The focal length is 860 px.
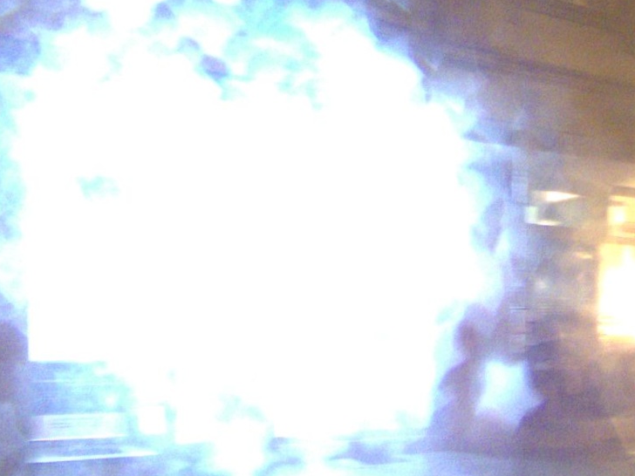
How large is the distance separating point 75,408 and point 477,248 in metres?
4.56

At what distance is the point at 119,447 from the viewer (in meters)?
8.05

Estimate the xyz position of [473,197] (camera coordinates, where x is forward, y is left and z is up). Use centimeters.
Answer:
(953, -171, 41)

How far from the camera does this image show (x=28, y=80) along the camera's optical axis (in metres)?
6.50

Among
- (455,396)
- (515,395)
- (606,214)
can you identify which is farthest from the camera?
(606,214)

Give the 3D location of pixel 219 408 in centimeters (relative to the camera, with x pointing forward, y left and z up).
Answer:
(641, 74, -125)

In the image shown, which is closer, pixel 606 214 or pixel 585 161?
pixel 585 161

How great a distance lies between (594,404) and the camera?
10369 mm

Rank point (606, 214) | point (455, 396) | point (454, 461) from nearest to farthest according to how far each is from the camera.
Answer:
point (454, 461)
point (455, 396)
point (606, 214)

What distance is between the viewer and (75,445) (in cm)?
780

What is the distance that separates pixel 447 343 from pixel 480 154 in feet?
6.46

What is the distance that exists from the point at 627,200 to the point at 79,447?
7.93 meters

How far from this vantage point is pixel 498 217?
9.71m

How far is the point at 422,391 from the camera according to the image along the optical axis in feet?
30.7

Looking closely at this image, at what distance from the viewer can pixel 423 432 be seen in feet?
29.5

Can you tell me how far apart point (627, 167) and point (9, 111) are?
6.67m

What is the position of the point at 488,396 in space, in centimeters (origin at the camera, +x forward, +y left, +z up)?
(949, -190, -170)

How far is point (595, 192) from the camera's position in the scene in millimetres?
10537

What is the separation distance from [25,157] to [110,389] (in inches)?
92.3

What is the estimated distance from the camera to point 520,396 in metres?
6.46

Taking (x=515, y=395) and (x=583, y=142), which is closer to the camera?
(x=515, y=395)

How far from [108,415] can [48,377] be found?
692 millimetres
